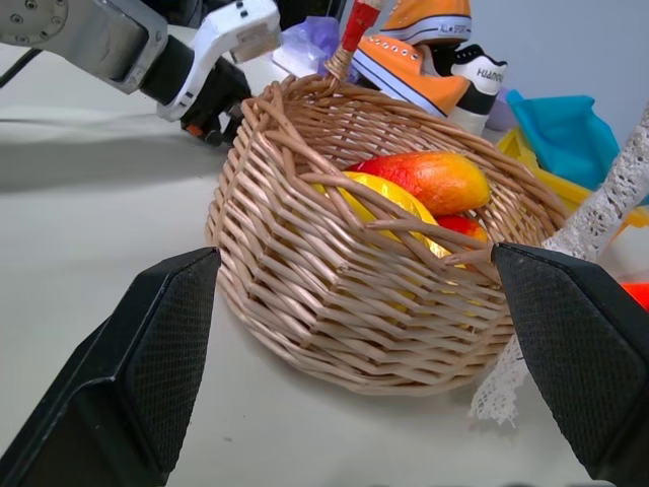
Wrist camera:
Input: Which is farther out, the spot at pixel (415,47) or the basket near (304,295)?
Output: spot at pixel (415,47)
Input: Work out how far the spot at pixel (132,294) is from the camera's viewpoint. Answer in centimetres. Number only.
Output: 6.9
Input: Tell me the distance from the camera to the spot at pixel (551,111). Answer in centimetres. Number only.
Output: 37.8
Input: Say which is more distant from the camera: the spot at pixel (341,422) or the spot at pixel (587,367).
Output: spot at pixel (341,422)
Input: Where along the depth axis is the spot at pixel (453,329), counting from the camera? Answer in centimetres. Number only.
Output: 17.5
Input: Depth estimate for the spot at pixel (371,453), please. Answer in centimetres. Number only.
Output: 19.0
